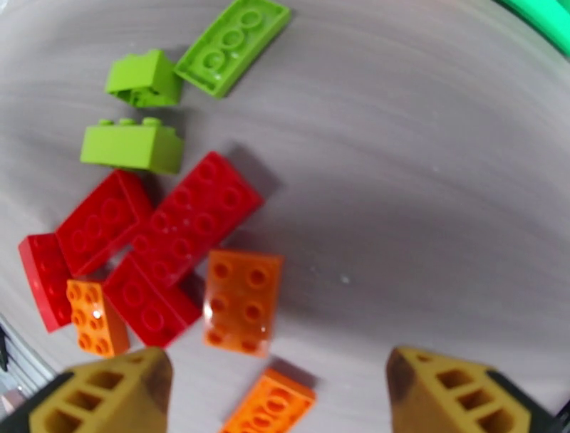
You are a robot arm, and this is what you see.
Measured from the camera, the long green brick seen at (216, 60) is 5 inches away.
